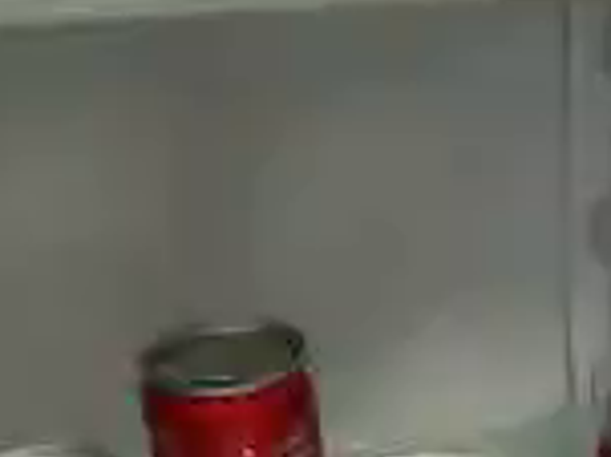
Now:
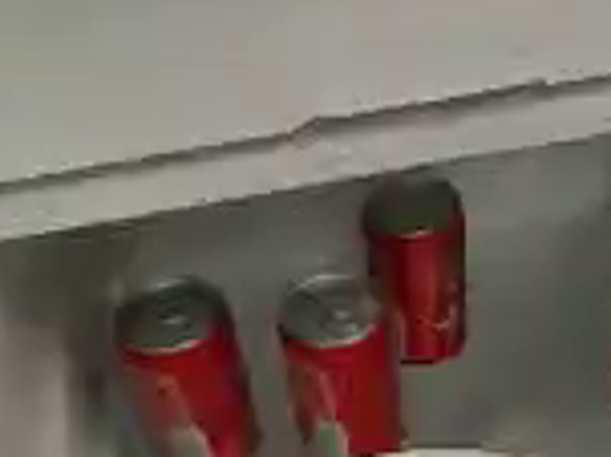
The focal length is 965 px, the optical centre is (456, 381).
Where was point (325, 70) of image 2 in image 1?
out of view
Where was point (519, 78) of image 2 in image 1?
out of view
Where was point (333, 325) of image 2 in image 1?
out of view
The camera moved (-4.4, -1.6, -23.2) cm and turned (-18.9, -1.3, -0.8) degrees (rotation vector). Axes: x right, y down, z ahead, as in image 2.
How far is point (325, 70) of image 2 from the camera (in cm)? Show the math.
In image 1: out of view, so can't triangulate
Estimated depth ≈ 29.1 cm
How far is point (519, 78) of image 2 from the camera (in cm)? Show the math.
In image 1: out of view, so can't triangulate
Estimated depth ≈ 31.5 cm
